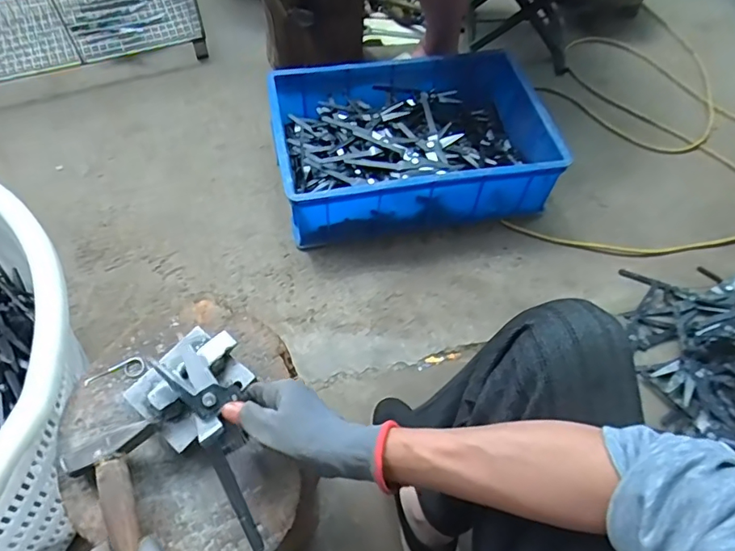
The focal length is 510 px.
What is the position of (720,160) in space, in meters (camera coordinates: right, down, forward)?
(0.733, -0.239, 1.066)

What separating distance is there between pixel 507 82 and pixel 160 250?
2.552 feet

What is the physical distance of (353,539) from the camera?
729mm

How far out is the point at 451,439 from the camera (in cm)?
37.7

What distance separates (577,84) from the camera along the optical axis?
48.88 inches

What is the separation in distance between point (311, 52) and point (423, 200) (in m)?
0.48

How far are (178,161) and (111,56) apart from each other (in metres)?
0.37

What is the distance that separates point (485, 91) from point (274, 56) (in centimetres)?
51.4

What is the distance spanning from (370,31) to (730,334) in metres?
1.07

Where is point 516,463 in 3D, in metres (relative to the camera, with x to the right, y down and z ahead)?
(0.101, 0.127, 0.348)

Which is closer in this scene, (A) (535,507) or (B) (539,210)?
(A) (535,507)

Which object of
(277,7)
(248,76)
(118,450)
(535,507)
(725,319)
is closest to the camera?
(535,507)

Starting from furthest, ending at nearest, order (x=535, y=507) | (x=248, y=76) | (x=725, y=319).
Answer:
(x=248, y=76) → (x=725, y=319) → (x=535, y=507)

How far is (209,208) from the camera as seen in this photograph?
1.02 meters

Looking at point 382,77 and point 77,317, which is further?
point 382,77

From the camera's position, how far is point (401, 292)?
3.047 ft

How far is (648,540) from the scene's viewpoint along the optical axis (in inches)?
11.06

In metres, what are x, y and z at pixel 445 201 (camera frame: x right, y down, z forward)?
(0.144, -0.137, 0.950)

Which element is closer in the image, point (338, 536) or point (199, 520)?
point (199, 520)

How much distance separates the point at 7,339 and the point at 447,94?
91.5cm

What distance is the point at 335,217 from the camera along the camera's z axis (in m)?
0.93

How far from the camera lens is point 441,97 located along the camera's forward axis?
43.08 inches

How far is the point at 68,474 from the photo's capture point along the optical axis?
0.45 m
